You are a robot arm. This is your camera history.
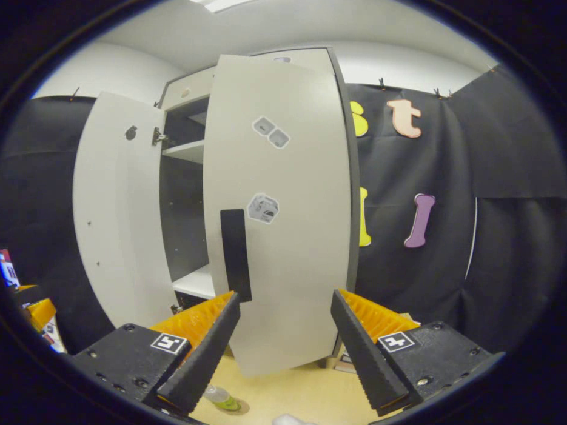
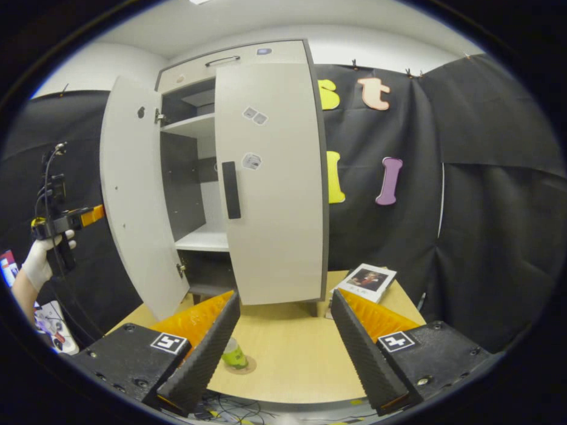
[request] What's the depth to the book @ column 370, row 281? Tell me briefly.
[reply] Close to 66.1cm.
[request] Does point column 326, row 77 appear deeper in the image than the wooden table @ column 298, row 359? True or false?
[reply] True
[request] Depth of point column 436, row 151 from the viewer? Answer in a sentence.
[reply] It's roughly 81.8cm from the lens.
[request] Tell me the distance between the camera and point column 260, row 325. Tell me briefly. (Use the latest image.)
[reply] Roughly 55.0cm.
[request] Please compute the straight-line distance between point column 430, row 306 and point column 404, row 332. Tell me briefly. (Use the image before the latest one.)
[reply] 119.3cm
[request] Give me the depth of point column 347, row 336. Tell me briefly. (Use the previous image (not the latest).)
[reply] Close to 9.4cm.
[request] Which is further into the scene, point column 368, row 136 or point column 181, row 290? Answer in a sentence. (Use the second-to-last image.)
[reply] Point column 368, row 136, it's more distant.
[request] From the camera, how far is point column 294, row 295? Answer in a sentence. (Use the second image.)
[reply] Point column 294, row 295 sits about 54.5cm away.
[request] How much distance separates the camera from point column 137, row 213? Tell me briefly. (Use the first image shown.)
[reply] Depth: 37.0cm.
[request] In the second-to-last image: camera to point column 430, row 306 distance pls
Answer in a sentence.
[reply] That's 75.7cm.
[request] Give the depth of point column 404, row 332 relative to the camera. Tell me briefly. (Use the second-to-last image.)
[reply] 6.5cm.
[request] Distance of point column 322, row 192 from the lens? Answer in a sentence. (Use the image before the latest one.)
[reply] The depth is 32.6cm.
